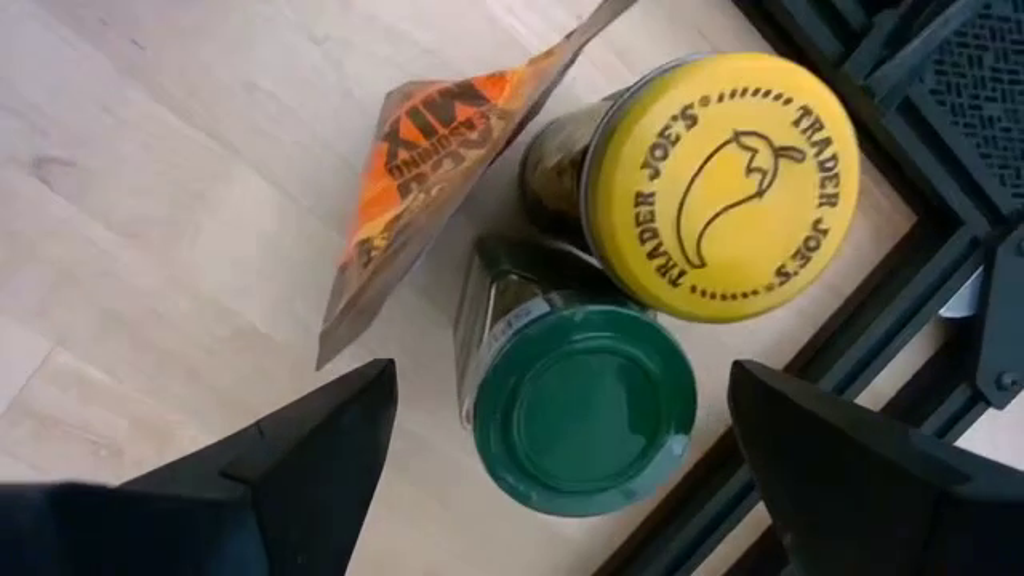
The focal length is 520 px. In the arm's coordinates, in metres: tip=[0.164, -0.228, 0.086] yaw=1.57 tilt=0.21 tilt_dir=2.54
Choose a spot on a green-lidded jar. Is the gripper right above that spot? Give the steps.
Green-lidded jar: pixel (584, 407)
Where the gripper would land: (564, 378)
Gap right in the picture ≈ 0.001 m
Gap up in the picture ≈ 0.000 m
Picture right, in the arm's axes = (cos(yaw), sin(yaw)) = (cos(1.57), sin(1.57)) = (0.001, 1.000)
Picture up, in the arm's axes = (-sin(yaw), cos(yaw)) = (-1.000, 0.001)
Move = gap right × picture right + gap up × picture up = 0.001 × (0.001, 1.000) + 0.000 × (-1.000, 0.001) = (0.000, 0.001) m
Goal = tip + move = (0.164, -0.228) + (0.000, 0.001) = (0.164, -0.227) m
Length of the move = √(0.000² + 0.001²) = 0.001 m
Lined up (within 0.02 m)? 0.001 < 0.02, so yes
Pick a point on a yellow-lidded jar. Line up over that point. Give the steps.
Yellow-lidded jar: pixel (722, 160)
Where the gripper would land: (564, 378)
Gap right in the picture ≈ 0.024 m
Gap up in the picture ≈ 0.044 m
Picture right, in the arm's axes = (cos(yaw), sin(yaw)) = (cos(1.57), sin(1.57)) = (0.001, 1.000)
Picture up, in the arm's axes = (-sin(yaw), cos(yaw)) = (-1.000, 0.001)
Move = gap right × picture right + gap up × picture up = 0.024 × (0.001, 1.000) + 0.044 × (-1.000, 0.001) = (-0.044, 0.024) m
Goal = tip + move = (0.164, -0.228) + (-0.044, 0.024) = (0.120, -0.204) m
Length of the move = √((-0.044)² + 0.024²) = 0.050 m
Lined up to begin with (within 0.02 m)? 0.050 ≥ 0.02, so no
